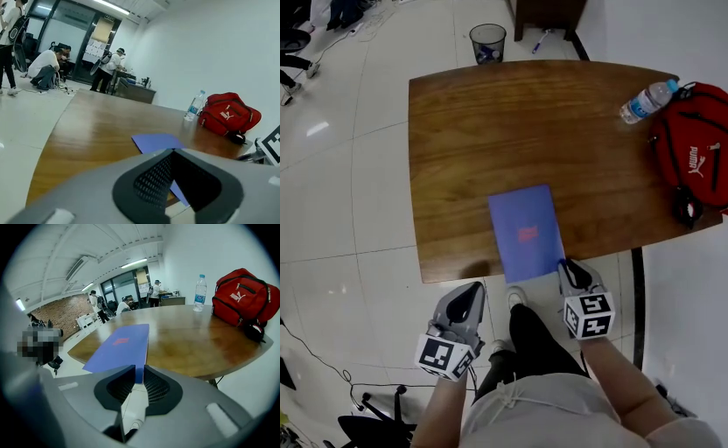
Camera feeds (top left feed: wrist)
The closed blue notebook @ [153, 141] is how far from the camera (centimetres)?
Somewhere near 30 cm.
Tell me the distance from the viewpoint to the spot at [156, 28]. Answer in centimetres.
It's roughly 212 cm from the lens.
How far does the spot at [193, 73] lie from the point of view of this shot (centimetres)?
The depth is 105 cm.
